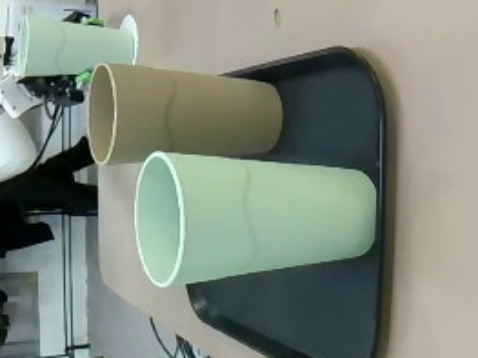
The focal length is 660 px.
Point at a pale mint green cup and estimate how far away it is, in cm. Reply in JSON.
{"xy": [213, 215], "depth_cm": 39.2}
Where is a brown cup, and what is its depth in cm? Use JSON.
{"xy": [144, 109], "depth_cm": 50.7}
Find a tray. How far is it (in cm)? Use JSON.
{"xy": [309, 318], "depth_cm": 54.9}
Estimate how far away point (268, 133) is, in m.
0.565
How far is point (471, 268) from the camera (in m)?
0.376
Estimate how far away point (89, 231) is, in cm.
445.7
